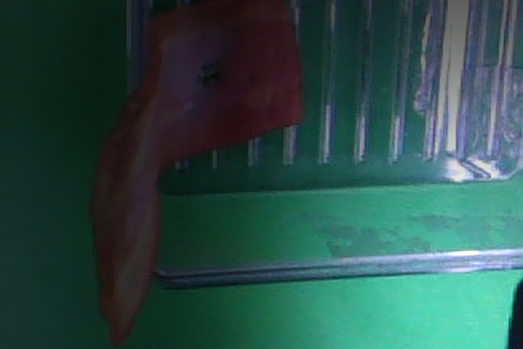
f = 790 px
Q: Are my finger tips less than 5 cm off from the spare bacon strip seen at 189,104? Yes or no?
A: no
